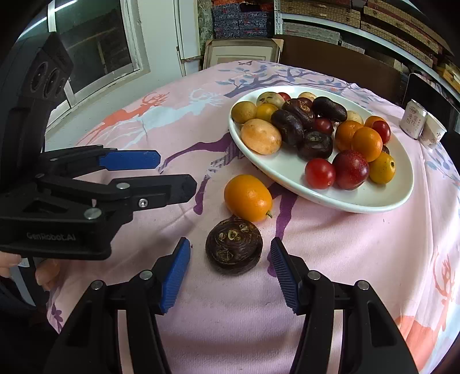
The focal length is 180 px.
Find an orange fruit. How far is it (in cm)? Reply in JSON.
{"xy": [248, 199], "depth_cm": 13.1}
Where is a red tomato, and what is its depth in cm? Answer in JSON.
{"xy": [320, 173], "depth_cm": 13.9}
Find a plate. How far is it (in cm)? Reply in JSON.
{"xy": [283, 167], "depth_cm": 17.6}
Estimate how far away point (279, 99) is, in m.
0.204
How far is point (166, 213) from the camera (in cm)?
15.7
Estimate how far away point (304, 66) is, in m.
0.866
